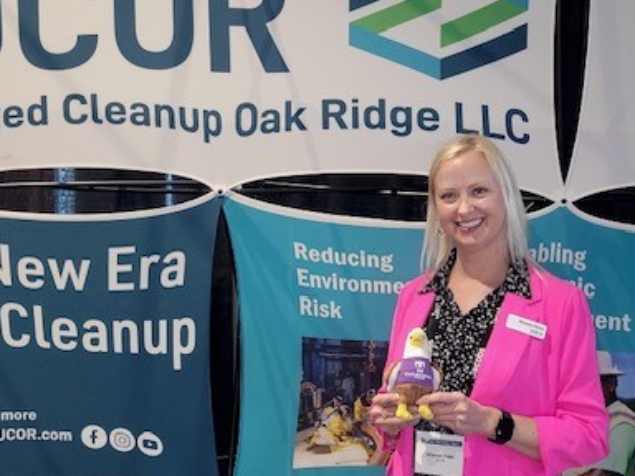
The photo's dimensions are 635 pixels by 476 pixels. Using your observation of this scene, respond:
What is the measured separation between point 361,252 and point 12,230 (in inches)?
44.3

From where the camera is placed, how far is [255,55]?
2598mm

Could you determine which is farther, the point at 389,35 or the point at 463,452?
the point at 389,35

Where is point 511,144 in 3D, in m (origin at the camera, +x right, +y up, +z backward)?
(0.58, 0.28, -2.50)

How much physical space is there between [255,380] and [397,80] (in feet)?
3.37

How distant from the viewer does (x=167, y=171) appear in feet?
8.72

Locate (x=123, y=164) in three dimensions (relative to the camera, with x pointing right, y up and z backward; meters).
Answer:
(-0.61, 0.23, -2.69)

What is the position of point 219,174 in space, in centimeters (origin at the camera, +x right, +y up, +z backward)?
(-30, 20, -264)

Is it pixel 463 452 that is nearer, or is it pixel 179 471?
pixel 463 452

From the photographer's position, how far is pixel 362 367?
261 cm

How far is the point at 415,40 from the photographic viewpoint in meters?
2.51

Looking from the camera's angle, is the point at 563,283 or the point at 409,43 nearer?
the point at 563,283

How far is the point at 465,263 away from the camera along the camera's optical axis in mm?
1846

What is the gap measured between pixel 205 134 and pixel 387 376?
1.14m

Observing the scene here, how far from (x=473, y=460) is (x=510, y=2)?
1.39 meters

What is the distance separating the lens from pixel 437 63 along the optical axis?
2.51 metres

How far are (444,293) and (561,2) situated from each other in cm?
129

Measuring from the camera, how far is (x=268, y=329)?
2.64m

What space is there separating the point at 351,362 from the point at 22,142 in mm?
1259

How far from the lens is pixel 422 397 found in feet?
5.52

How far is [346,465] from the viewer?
2.64 metres
